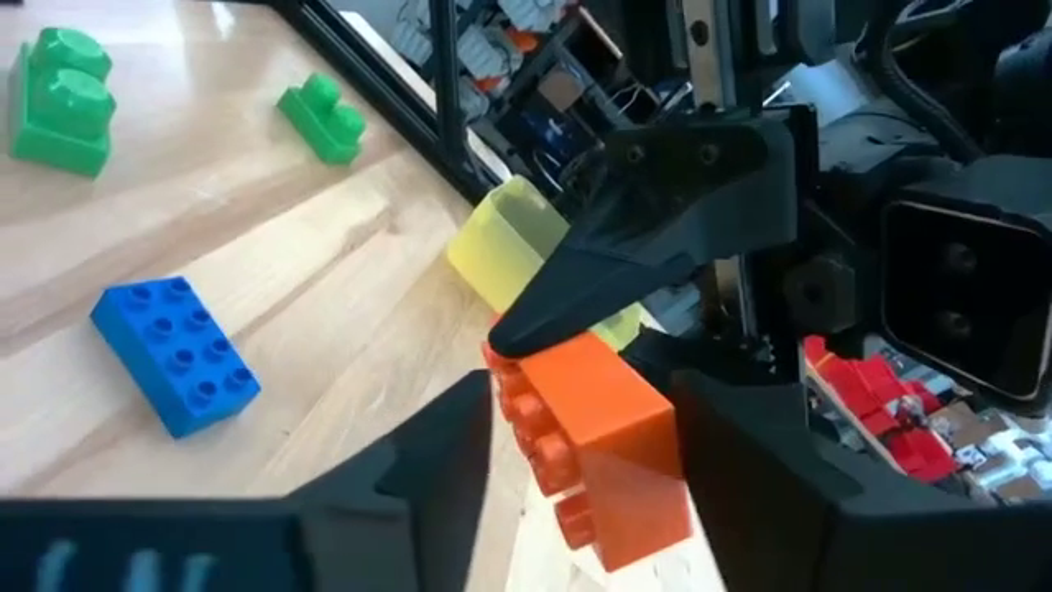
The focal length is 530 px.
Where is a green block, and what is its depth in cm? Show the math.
Location: (326, 122)
Endpoints: (301, 87), (355, 155)
Span in pixels = sqrt((355 - 301)^2 + (155 - 87)^2) = 87 px
Physical span ≈ 6.4 cm
Depth = focal length * physical span / span in pixels = 530 * 6.4 / 87 = 39.0 cm
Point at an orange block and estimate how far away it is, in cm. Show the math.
Location: (589, 416)
Endpoints: (556, 347), (657, 551)
Span in pixels = sqrt((657 - 556)^2 + (551 - 347)^2) = 228 px
Physical span ≈ 4.6 cm
Depth = focal length * physical span / span in pixels = 530 * 4.6 / 228 = 10.7 cm
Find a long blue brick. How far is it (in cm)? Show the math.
Location: (155, 323)
Endpoints: (128, 284), (222, 419)
Span in pixels = sqrt((222 - 128)^2 + (419 - 284)^2) = 165 px
Physical span ≈ 6.5 cm
Depth = focal length * physical span / span in pixels = 530 * 6.5 / 165 = 20.9 cm
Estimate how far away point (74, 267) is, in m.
0.221
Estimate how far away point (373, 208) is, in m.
0.422
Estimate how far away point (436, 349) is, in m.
0.364
